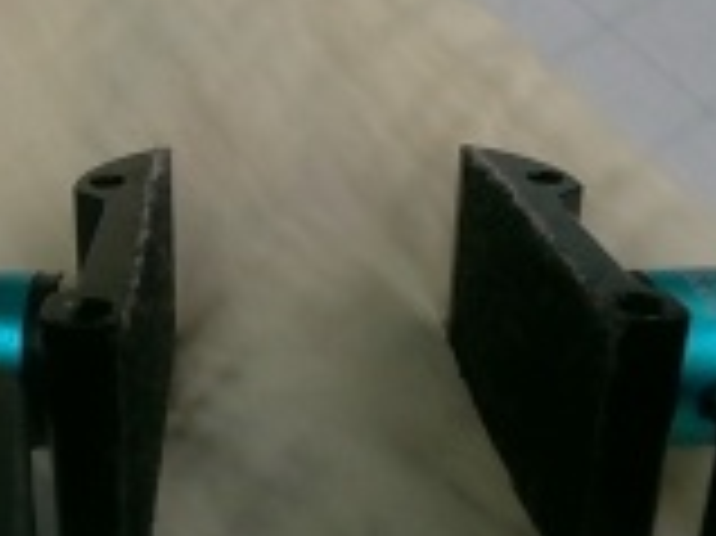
Seen from the camera, of point (502,362) and point (254,78) the further one is point (254,78).
From point (587,425) to point (502,362) it is 1.5cm.
The camera sees point (321,141) at a depth of 12.0cm.
Taking depth into account, point (308,304) and point (299,322) are 0.2cm apart.
distance from point (299,529) to point (321,141) is roughly 5.0cm
